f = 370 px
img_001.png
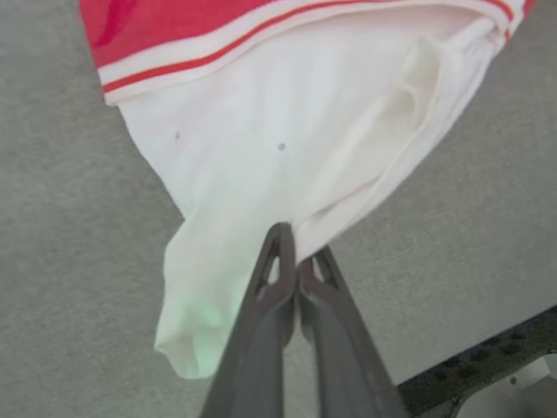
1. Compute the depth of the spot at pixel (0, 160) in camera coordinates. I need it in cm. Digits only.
15.9
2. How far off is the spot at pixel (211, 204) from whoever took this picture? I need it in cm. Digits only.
14.4
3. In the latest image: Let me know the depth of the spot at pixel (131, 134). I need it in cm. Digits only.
15.7
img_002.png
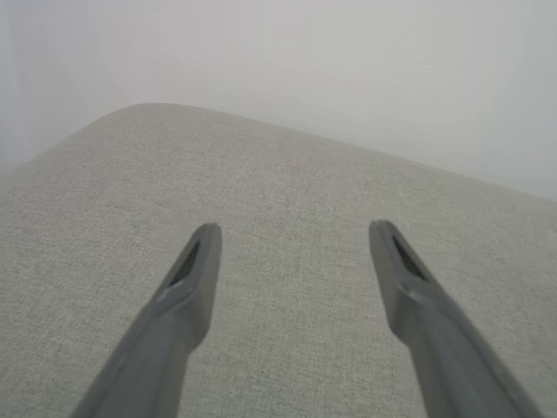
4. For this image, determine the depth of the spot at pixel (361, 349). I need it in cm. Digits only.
23.2
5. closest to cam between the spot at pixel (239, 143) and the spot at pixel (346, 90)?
spot at pixel (239, 143)
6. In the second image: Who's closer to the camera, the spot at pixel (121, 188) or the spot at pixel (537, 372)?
spot at pixel (537, 372)
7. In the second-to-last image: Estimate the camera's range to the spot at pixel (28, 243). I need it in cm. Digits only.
16.0
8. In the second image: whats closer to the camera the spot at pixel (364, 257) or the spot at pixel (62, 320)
spot at pixel (62, 320)
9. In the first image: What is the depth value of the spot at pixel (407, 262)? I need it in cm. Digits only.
17.2
